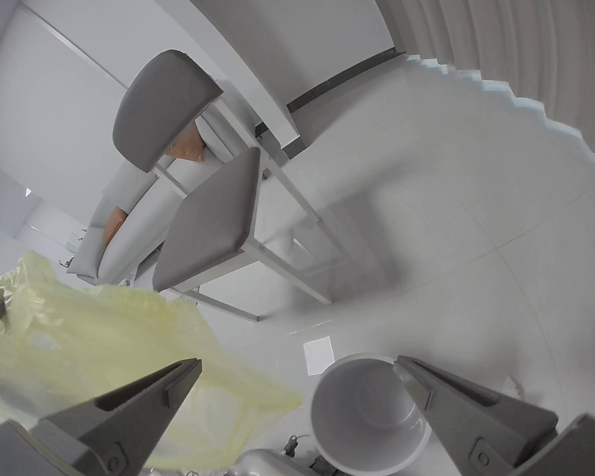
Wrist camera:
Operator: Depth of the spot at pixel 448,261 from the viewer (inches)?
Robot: Approx. 21.0 inches
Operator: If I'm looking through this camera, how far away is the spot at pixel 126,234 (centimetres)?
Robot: Approx. 151.0 centimetres
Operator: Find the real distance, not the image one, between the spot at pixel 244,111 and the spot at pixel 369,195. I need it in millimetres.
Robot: Approx. 1260 millimetres
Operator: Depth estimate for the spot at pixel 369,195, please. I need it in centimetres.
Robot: Approx. 82.6 centimetres
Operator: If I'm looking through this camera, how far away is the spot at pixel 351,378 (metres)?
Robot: Approx. 0.450 metres
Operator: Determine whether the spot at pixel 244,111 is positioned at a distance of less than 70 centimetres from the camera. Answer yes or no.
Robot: No
